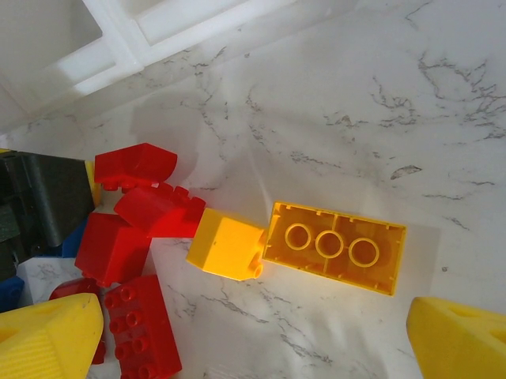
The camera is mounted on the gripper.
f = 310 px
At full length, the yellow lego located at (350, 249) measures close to 6.3 cm.
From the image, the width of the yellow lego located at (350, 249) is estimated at 3.1 cm.
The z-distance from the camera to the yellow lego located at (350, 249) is 14.4 cm.
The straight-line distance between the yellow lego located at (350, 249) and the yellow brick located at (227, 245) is 6.4 cm.
